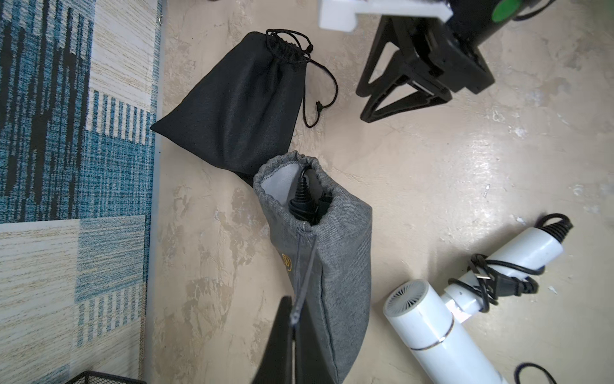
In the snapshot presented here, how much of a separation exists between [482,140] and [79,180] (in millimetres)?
612

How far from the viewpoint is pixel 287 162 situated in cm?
28.5

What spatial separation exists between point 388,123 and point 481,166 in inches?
5.19

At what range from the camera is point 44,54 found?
12.48 inches

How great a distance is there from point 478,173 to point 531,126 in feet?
0.263

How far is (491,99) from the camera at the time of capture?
0.949ft

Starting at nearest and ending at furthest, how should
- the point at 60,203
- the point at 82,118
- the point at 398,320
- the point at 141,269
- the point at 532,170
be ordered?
the point at 398,320, the point at 532,170, the point at 60,203, the point at 82,118, the point at 141,269

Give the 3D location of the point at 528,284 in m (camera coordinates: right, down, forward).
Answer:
(0.239, 0.094, 0.222)

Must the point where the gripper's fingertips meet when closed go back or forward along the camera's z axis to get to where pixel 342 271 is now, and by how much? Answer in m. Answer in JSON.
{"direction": "forward", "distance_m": 0.119}

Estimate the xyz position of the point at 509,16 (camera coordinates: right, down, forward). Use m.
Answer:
(0.149, -0.111, 0.150)

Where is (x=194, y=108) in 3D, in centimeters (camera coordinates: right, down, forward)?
(-14.6, -10.5, 31.0)

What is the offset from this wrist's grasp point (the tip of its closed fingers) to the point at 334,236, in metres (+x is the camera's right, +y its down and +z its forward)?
(0.036, -0.005, 0.111)

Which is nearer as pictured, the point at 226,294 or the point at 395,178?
the point at 395,178

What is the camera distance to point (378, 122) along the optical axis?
326mm

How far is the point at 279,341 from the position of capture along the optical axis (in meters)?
0.068

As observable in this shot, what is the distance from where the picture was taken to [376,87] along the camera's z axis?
8.47 inches

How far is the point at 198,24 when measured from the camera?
436 millimetres

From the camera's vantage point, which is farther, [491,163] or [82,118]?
[82,118]

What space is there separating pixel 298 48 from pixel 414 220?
11.17 inches

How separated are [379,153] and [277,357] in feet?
1.005

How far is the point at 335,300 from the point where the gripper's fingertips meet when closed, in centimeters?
13.6

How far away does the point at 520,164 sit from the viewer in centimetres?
27.6

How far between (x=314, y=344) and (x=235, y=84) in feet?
0.995

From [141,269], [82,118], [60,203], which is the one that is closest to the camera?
[60,203]

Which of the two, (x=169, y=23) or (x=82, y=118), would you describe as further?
(x=169, y=23)

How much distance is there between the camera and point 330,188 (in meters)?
0.248

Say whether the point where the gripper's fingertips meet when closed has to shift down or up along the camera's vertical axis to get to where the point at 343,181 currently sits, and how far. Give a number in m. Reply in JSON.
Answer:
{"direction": "up", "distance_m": 0.057}
